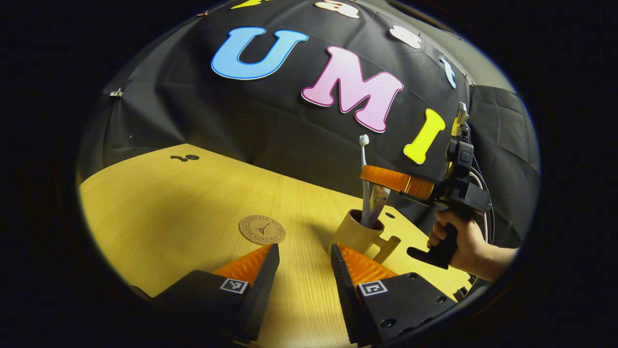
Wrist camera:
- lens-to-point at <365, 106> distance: 0.497m.
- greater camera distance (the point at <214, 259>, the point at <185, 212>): The point at <185, 212>.
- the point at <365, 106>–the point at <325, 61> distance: 0.249m.
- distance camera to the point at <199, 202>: 0.261m.
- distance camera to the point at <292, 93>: 0.454m.
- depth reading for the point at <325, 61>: 0.401m.
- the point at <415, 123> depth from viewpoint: 0.537m.
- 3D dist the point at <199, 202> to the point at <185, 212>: 0.050m.
